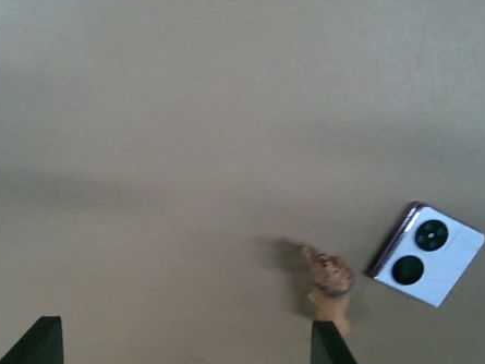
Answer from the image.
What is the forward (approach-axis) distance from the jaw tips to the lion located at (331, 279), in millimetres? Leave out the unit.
181

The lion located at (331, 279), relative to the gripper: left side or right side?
right

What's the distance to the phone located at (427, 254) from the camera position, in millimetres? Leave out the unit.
403

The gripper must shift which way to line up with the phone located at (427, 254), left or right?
right

